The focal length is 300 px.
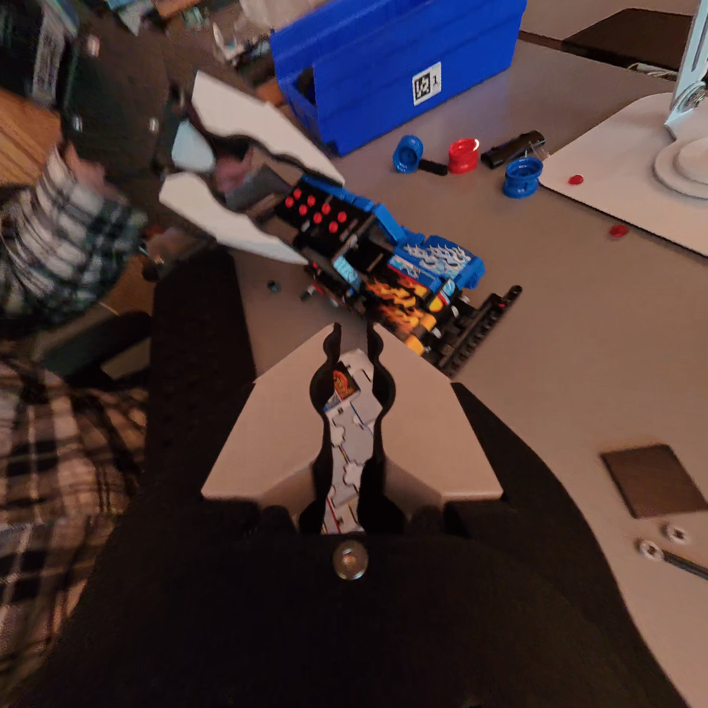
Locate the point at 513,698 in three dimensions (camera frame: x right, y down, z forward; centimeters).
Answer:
(2.0, 4.3, 3.7)

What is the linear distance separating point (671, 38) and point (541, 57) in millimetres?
131

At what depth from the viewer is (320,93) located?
0.34m

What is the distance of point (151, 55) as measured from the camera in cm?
16.9

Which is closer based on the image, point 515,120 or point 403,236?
point 403,236

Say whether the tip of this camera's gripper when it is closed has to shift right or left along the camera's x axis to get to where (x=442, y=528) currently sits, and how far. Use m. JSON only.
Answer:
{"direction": "right", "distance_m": 0.017}

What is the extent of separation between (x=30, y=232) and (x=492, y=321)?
0.38 meters

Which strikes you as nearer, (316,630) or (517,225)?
(316,630)

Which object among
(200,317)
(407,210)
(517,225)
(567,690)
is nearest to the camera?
(567,690)

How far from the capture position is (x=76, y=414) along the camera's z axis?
0.26m

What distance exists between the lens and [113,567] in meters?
0.05

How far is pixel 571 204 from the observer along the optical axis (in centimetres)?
26.2

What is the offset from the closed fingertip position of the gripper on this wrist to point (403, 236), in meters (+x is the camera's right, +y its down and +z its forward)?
(0.034, -0.066, 0.051)

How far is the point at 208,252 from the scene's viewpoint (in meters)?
0.35

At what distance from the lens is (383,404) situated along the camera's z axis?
105 millimetres

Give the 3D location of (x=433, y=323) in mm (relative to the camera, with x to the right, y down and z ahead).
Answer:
(48, -18, 181)

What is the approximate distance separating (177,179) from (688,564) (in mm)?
342

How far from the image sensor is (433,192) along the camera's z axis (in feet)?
1.05

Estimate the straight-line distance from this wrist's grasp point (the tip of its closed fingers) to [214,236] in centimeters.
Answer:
12.9

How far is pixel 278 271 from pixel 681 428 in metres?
0.34

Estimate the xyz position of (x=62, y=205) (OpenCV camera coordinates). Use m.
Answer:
(-0.232, -0.118, 0.236)

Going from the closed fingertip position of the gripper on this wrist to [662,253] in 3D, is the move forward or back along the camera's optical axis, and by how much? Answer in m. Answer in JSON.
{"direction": "forward", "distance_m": 0.064}

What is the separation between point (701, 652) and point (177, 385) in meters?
0.34

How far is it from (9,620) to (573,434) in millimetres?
328

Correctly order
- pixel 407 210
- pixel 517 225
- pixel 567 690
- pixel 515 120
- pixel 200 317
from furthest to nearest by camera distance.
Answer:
pixel 515 120 → pixel 407 210 → pixel 200 317 → pixel 517 225 → pixel 567 690

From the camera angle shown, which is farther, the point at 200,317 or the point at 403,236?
the point at 200,317

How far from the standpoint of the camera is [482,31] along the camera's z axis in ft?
1.18
